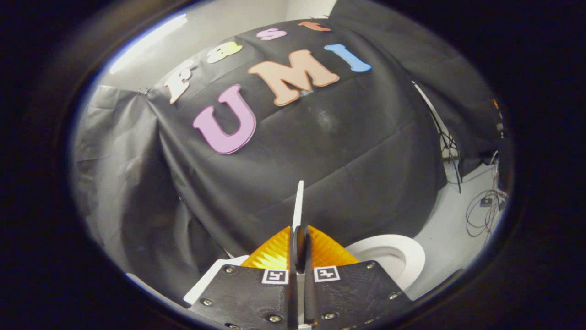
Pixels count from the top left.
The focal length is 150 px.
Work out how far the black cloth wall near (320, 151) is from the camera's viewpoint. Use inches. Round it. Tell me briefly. From the lens, the black cloth wall near (320, 151) is about 25 inches away.
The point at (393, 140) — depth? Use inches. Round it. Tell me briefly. Looking through the camera, the point at (393, 140) is about 25 inches away.
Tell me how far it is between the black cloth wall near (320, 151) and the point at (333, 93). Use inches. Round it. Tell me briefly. Going straight from the black cloth wall near (320, 151) to the point at (333, 93) covers 13 inches.
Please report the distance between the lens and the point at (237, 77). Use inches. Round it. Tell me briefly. From the lens, the point at (237, 77) is about 23 inches away.
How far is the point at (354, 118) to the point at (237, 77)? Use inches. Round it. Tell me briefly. The point at (354, 118) and the point at (237, 77) are 25 inches apart.
